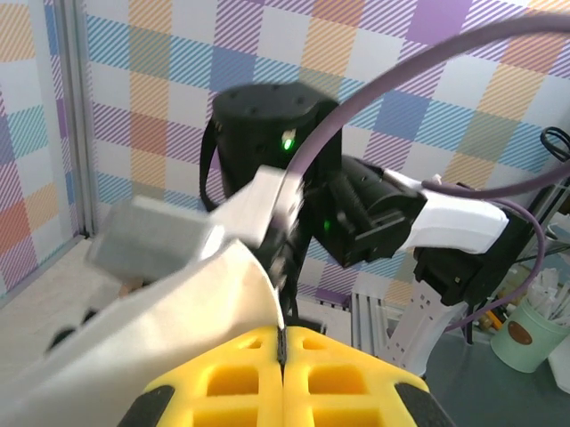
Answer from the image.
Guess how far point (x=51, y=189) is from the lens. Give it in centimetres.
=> 78.8
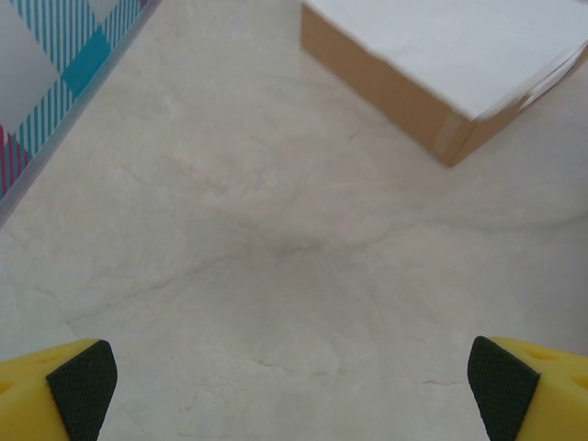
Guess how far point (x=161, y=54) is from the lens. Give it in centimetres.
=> 37.9
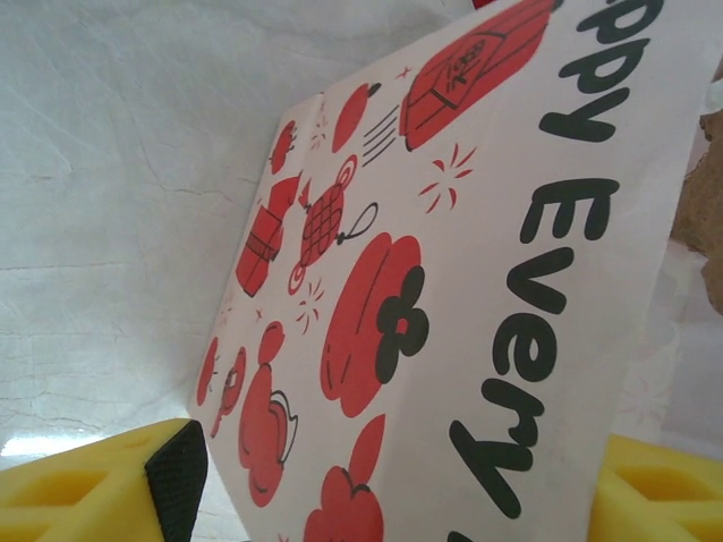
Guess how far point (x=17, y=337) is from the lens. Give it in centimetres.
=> 23.5
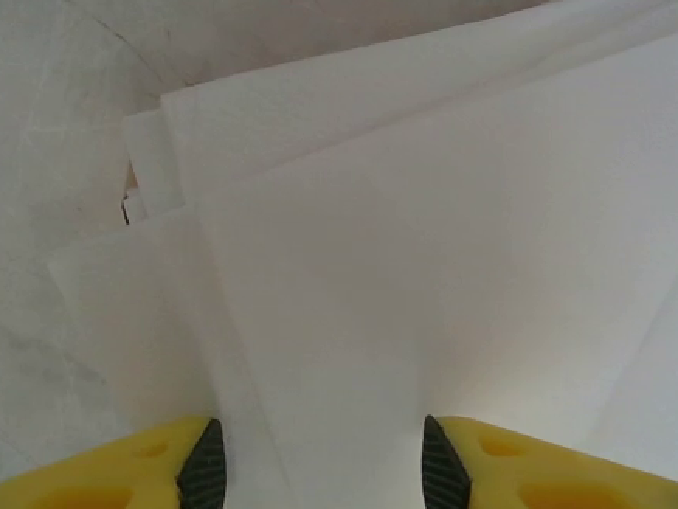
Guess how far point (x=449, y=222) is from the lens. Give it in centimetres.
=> 9.1
